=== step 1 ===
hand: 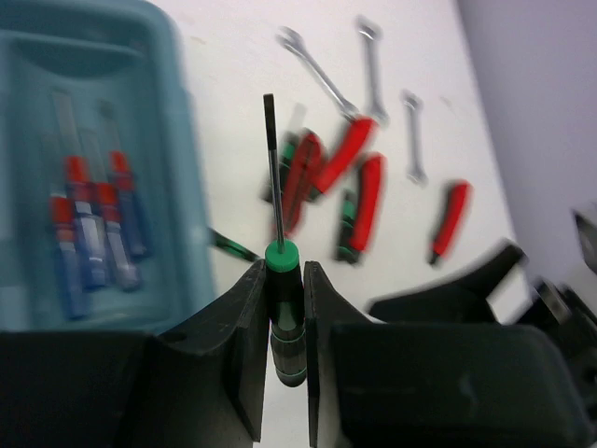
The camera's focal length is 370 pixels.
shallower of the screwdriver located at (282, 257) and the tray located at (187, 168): The screwdriver
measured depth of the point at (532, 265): 26.3 inches
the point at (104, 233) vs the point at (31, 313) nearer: The point at (31, 313)
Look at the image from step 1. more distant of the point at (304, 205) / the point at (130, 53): The point at (304, 205)
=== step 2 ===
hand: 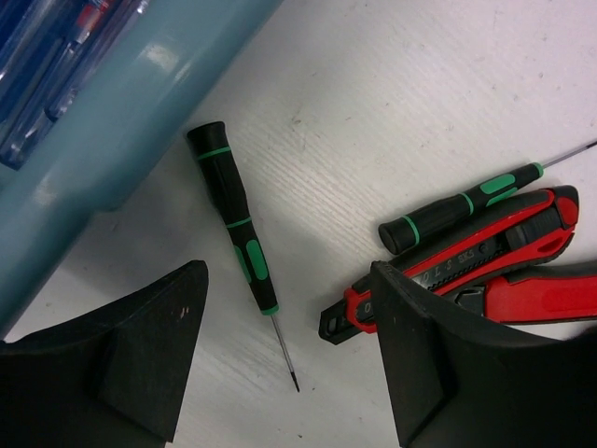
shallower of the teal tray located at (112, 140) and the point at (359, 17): The teal tray located at (112, 140)
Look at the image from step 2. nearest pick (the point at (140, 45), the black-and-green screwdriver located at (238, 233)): The point at (140, 45)
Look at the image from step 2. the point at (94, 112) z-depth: 3.3 inches
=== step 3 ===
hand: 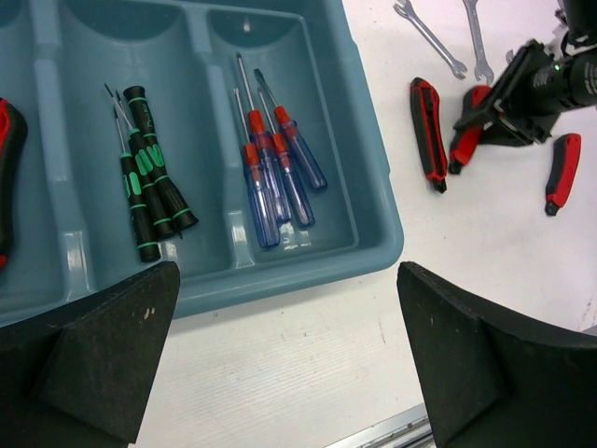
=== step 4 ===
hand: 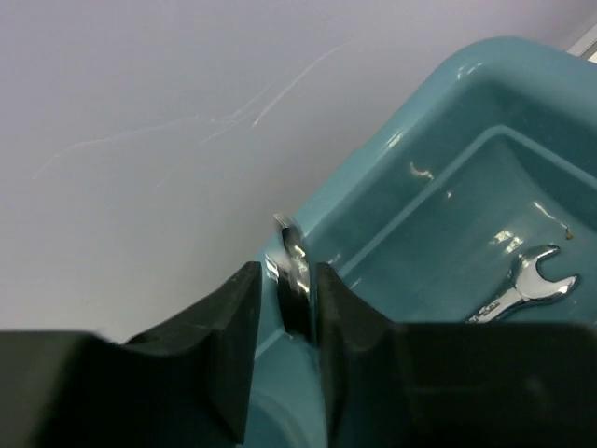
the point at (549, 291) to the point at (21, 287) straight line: 12.3 inches
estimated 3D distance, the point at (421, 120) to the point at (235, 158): 4.3 inches
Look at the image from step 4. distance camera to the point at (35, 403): 1.2 inches
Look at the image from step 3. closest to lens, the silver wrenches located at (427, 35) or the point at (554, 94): The point at (554, 94)
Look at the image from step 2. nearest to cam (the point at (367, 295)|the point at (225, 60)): The point at (225, 60)
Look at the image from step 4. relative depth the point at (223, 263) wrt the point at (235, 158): 2.2 inches
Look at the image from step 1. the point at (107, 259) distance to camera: 12.8 inches
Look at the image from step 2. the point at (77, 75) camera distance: 5.5 inches
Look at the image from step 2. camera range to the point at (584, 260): 8.5 inches
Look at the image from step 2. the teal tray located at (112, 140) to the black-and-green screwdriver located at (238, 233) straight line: 3.6 inches
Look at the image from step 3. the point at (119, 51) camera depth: 13.4 inches
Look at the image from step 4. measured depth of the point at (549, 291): 7.6 inches
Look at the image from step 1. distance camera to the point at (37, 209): 11.7 inches
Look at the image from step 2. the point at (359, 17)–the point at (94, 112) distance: 5.8 inches
